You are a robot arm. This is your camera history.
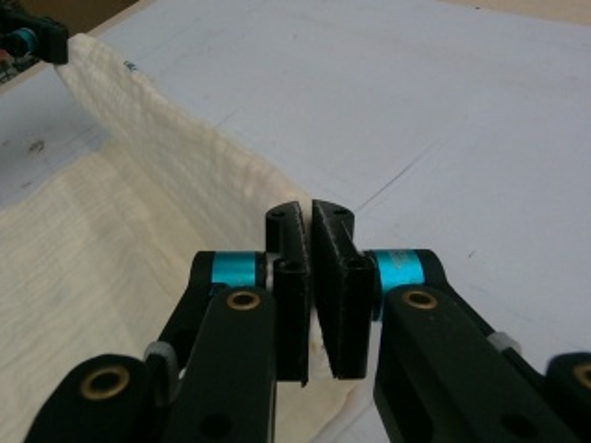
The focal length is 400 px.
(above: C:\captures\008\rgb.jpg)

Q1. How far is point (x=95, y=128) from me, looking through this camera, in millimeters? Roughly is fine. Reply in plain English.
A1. From the lens, point (x=95, y=128) is about 354 millimetres away.

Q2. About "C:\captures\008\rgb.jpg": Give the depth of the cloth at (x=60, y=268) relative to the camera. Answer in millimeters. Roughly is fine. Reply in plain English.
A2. The camera is separated from the cloth at (x=60, y=268) by 252 millimetres.

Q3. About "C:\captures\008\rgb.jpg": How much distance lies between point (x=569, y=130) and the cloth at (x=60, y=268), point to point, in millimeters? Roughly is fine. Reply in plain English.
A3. distance from point (x=569, y=130) to the cloth at (x=60, y=268) is roughly 314 millimetres

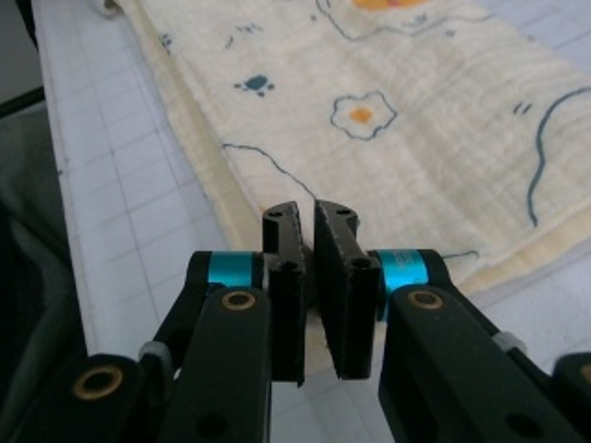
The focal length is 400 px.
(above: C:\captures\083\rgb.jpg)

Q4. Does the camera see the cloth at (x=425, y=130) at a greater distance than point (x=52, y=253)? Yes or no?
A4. no

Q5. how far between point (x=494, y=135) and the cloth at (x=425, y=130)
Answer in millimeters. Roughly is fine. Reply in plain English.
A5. The direct distance between point (x=494, y=135) and the cloth at (x=425, y=130) works out to 25 millimetres.

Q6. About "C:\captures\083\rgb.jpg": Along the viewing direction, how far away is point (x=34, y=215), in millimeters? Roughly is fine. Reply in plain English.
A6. In camera coordinates, point (x=34, y=215) has a depth of 275 millimetres.

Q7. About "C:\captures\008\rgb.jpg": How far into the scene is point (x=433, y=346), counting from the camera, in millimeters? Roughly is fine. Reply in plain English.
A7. The camera sees point (x=433, y=346) at a depth of 60 millimetres.

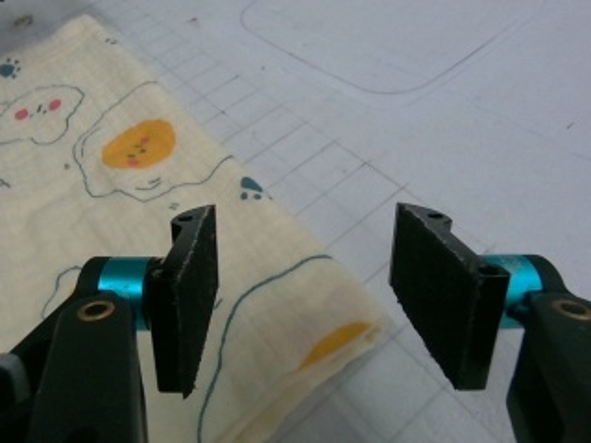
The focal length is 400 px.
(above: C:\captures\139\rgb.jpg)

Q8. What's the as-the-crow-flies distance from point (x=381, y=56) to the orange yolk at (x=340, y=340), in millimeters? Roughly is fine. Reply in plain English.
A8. Going straight from point (x=381, y=56) to the orange yolk at (x=340, y=340) covers 158 millimetres.

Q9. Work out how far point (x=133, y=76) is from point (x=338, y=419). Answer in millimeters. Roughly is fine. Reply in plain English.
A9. Point (x=133, y=76) and point (x=338, y=419) sit about 212 millimetres from each other.

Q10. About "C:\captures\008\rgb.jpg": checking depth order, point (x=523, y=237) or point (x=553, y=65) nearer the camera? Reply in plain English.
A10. Comparing point (x=523, y=237) with point (x=553, y=65), the nearer to the camera is point (x=523, y=237).

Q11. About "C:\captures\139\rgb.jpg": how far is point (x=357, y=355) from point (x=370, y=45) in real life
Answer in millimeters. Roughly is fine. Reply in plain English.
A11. The 3D distance between point (x=370, y=45) and point (x=357, y=355) comes to 171 millimetres.

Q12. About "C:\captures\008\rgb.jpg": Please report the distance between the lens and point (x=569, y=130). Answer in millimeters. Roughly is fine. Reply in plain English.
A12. The distance between the lens and point (x=569, y=130) is 228 millimetres.

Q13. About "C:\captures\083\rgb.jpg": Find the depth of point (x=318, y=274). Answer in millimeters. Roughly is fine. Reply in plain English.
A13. Along the camera's viewing axis, point (x=318, y=274) is 98 millimetres out.

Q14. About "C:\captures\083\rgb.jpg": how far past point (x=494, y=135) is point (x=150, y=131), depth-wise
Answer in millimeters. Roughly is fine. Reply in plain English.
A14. Seen from the camera, point (x=150, y=131) lies further off than point (x=494, y=135) by about 27 millimetres.

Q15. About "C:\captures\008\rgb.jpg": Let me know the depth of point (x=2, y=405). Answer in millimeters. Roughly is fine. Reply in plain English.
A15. Point (x=2, y=405) has a depth from the camera of 199 millimetres.

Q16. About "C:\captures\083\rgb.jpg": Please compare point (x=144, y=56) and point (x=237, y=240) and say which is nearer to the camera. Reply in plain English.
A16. When point (x=144, y=56) and point (x=237, y=240) are compared by distance to the camera, the closer is point (x=237, y=240).

